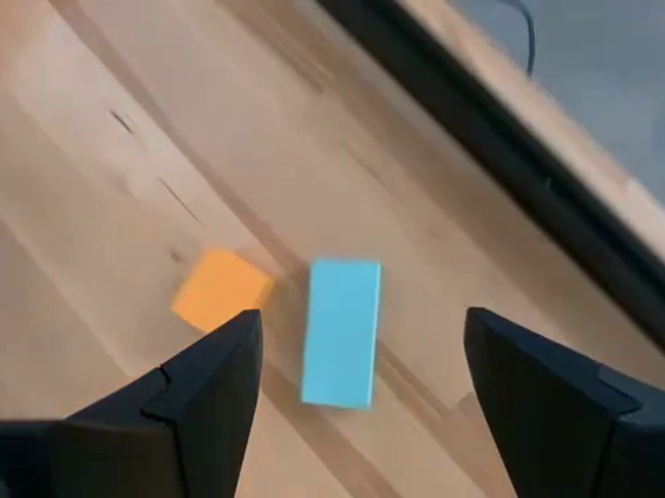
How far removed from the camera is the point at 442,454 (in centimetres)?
19.5

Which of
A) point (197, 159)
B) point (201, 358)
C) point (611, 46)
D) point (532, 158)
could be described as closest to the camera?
point (201, 358)

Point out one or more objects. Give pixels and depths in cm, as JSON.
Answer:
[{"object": "teal block", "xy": [340, 334], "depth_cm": 18.7}, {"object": "orange block", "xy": [225, 288], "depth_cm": 17.7}]

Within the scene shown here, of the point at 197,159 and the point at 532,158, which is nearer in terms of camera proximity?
the point at 532,158

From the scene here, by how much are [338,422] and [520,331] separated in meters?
0.129

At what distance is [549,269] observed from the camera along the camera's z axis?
0.650 feet

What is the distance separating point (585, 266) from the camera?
19.7 centimetres

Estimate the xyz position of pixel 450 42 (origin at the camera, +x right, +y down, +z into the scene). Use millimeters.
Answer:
(52, -91, 198)

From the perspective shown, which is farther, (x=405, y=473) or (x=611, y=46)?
(x=611, y=46)

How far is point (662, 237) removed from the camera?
0.184 m

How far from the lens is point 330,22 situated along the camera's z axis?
214 millimetres

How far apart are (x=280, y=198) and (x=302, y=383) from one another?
84 millimetres

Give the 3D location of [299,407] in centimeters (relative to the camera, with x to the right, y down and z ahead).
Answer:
(-1.5, 7.1, 20.0)

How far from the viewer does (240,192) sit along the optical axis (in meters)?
0.210

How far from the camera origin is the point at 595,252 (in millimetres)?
190

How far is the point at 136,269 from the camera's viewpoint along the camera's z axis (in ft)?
0.691

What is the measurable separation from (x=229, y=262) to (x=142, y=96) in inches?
4.08

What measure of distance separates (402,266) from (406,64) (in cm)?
9.1
